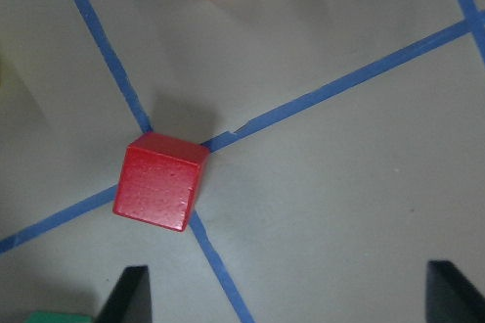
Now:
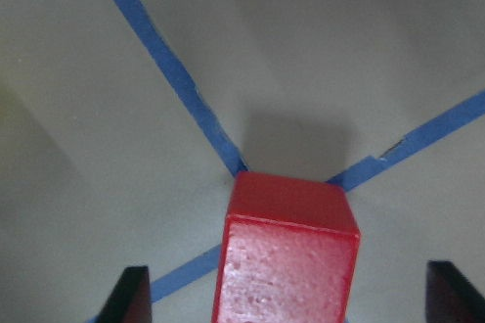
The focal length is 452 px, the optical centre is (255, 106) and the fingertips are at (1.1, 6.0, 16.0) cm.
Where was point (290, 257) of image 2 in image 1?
[160, 174]
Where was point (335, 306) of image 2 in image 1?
[184, 206]
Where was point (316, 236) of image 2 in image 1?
[175, 163]
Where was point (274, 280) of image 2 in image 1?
[150, 187]
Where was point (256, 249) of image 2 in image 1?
[141, 168]
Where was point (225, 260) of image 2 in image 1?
[123, 174]
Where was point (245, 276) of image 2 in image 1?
[134, 184]
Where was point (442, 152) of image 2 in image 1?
[270, 133]
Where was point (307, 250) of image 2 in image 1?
[170, 171]
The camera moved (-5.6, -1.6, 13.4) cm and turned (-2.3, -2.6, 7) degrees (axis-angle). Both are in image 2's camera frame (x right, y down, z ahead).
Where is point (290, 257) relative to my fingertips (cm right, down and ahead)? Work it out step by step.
In image 1: (160, 174)
Lens distortion: small
Without the rotation = (160, 174) rotated by (2.3, 2.6, -7) degrees = (189, 165)
Shift in x = 189 - 290 = -101 px
Pixels from centre = 189 - 255 = -66 px
Depth = (focal length × move right - pixels from centre × move ahead) / shift = (452 × (-5.6) - (-66) × 13.4) / (-101) = (-2531.2 - (-884.4)) / (-101) = -1646.8 / (-101) = 16.3 cm
Right of the camera = (x - centre x) × depth / focal length = (290 - 255) × 16.3 / 452 = 1.3 cm
Down from the camera = (y - centre y) × depth / focal length = (257 - 106) × 16.3 / 452 = 5.4 cm
Offset = (right, down, depth) - fingertips = (1.3, 5.4, 16.3) - (1.1, 6.0, 16.0) = (0.2, -0.6, 0.3) cm
Between the fingers? yes
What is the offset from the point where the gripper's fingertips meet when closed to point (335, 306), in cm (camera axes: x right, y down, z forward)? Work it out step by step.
In image 1: (184, 206)
Lens distortion: small
Without the rotation = (184, 206) rotated by (2.3, 2.6, -7) degrees = (217, 193)
Shift in x = 217 - 335 = -118 px
Pixels from centre = 217 - 255 = -38 px
Depth = (focal length × move right - pixels from centre × move ahead) / shift = (452 × (-5.6) - (-38) × 13.4) / (-118) = (-2531.2 - (-509.2)) / (-118) = -2022 / (-118) = 17.1 cm
Right of the camera = (x - centre x) × depth / focal length = (335 - 255) × 17.1 / 452 = 3.0 cm
Down from the camera = (y - centre y) × depth / focal length = (306 - 106) × 17.1 / 452 = 7.6 cm
Offset = (right, down, depth) - fingertips = (3.0, 7.6, 17.1) - (1.1, 6.0, 16.0) = (1.9, 1.6, 1.1) cm
Between the fingers? maybe
